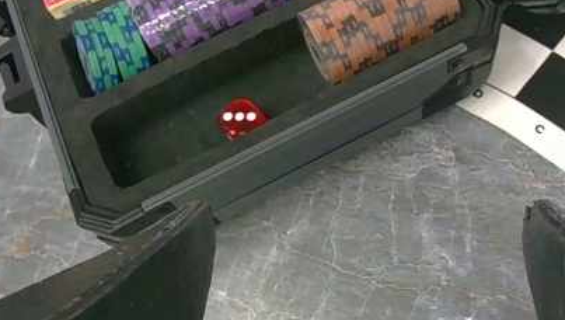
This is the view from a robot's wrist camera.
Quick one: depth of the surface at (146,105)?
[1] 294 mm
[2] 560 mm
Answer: [1] 294 mm
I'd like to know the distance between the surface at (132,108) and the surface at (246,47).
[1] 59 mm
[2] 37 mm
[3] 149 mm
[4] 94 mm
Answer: [1] 59 mm
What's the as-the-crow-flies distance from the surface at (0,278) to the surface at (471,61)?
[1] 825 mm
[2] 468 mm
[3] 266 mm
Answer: [3] 266 mm
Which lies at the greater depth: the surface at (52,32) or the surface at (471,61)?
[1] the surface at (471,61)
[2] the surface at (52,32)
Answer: [2] the surface at (52,32)
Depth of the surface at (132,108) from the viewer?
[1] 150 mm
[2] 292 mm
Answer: [2] 292 mm
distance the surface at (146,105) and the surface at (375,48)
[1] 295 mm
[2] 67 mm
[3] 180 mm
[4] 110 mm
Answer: [4] 110 mm
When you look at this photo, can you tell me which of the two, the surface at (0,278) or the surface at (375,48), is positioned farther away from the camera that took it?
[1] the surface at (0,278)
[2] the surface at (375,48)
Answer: [1] the surface at (0,278)
